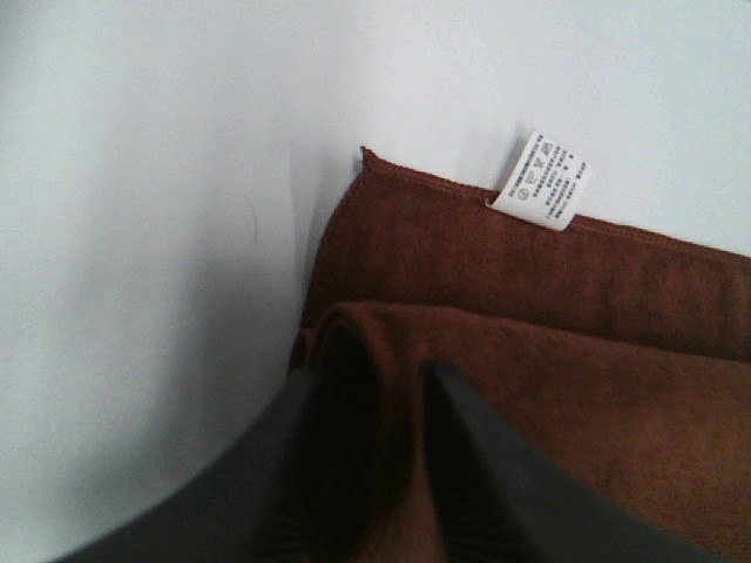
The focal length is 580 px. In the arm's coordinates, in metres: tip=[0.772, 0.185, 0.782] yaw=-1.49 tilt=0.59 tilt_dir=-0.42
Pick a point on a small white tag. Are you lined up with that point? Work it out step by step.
Small white tag: at (541, 194)
Spot straight below the gripper: (373, 407)
Error right in the picture: about 0.074 m
Error up in the picture: about 0.063 m
Picture right, in the arm's axes = (cos(yaw), sin(yaw)) = (cos(-1.49), sin(-1.49)) = (0.081, -0.997)
Picture up, in the arm's axes = (-sin(yaw), cos(yaw)) = (0.997, 0.081)
Move = error right * picture right + error up * picture up = 0.074 * (0.081, -0.997) + 0.063 * (0.997, 0.081) = (0.069, -0.069) m
Goal = tip + move = (0.772, 0.185) + (0.069, -0.069) = (0.841, 0.116) m
Distance to move = sqrt(0.069^2 + (-0.069)^2) = 0.098 m
Lined up (within 0.02 m)? 0.098 >= 0.02, so no
